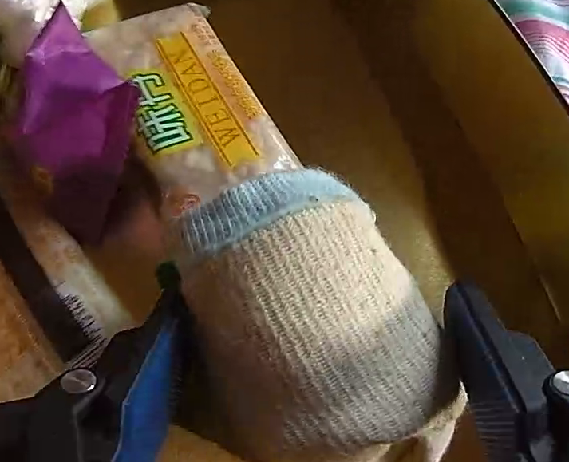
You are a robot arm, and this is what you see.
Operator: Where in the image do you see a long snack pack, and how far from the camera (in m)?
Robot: column 207, row 92, 0.149 metres
